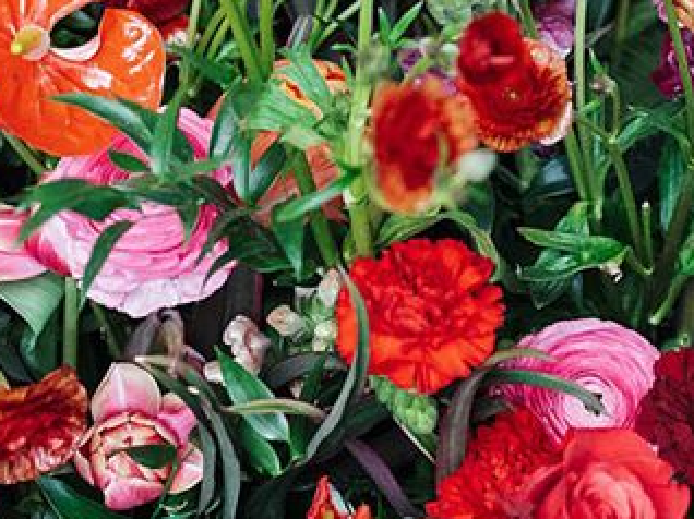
Depth to the red carnation near x=424, y=312, please. Tell me briefly.
=> 102.0 cm, roughly.
Is the separation between point x=197, y=240 and the camera under 230 cm? Reply YES or NO.
=> YES
how far is point x=27, y=103 from the red carnation near x=424, y=312 in real life
Tell me briefly.
=> Estimated: 20.6 cm.
Report the depth value at point x=234, y=197. Tell me briefly.
=> Roughly 109.1 cm from the viewpoint.
what is distance of point x=27, y=103 to the camera
Tell me briefly.
=> About 112.3 cm.
distance camera point x=540, y=480
Answer in a sentence.
=> Its depth is about 104.1 cm.
